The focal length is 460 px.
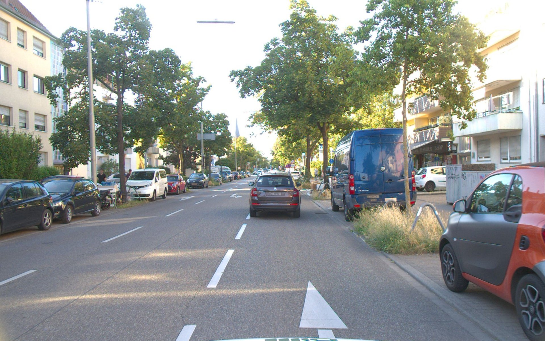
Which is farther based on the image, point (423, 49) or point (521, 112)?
point (521, 112)

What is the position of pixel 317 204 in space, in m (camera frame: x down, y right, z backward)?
(1.66, 1.95, -21.99)

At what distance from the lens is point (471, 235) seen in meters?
5.21

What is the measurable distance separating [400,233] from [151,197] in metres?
19.9

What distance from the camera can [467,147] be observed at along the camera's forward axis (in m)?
34.2

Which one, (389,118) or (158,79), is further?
(389,118)

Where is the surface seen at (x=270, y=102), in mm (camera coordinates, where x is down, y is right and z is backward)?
(-3543, -370, -26013)

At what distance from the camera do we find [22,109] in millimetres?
32663

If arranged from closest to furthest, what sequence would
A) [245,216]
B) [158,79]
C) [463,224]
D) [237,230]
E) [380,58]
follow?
[463,224], [380,58], [237,230], [245,216], [158,79]

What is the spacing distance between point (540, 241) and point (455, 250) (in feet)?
6.15

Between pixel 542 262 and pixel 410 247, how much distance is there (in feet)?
15.3

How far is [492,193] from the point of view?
5.10 m

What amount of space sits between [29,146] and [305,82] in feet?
43.4

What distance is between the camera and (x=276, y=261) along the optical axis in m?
7.81

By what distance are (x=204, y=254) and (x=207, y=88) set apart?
32.5m

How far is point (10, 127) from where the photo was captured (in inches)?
1220

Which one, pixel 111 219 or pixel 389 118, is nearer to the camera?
pixel 111 219

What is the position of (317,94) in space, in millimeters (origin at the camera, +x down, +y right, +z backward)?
(-3611, 2093, -23606)

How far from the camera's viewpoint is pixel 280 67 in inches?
1047

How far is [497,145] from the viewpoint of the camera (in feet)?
96.7

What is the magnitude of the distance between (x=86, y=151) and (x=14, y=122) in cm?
1354

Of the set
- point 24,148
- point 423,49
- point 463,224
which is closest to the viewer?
point 463,224

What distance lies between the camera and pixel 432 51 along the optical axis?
9.06m
